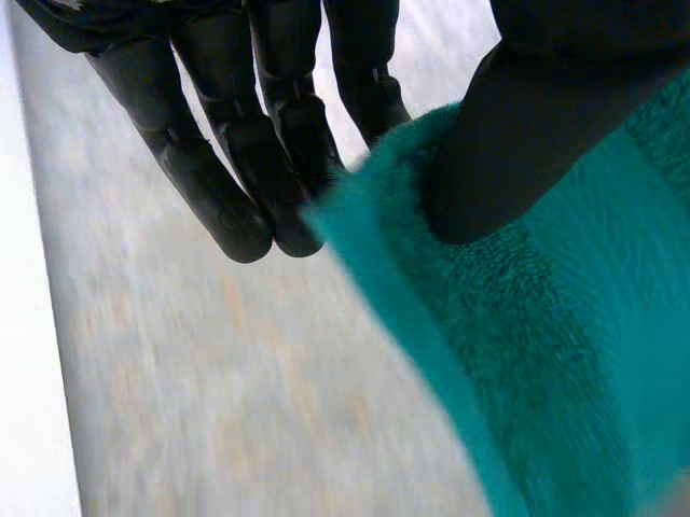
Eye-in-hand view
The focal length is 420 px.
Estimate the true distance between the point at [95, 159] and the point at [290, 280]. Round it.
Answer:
32 centimetres
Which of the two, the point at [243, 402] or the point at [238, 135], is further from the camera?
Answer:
the point at [243, 402]
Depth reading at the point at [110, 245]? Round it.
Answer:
53 centimetres
